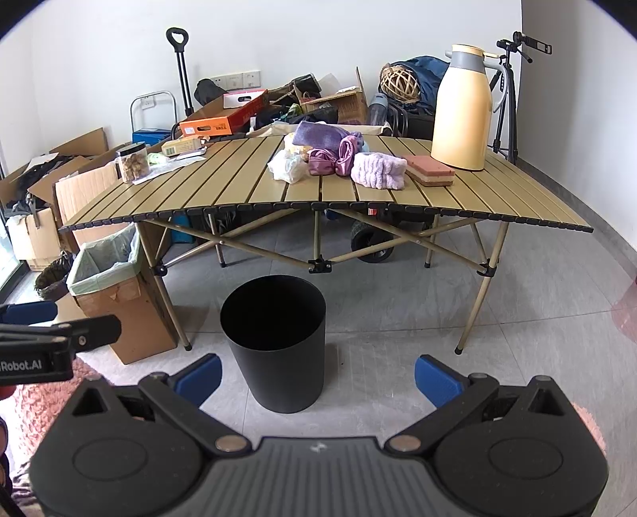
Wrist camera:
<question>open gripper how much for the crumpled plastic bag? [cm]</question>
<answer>6.4</answer>
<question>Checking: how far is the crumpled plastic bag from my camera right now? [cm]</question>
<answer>48.6</answer>
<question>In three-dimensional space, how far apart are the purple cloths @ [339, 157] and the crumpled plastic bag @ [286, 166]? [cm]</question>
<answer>11.9</answer>
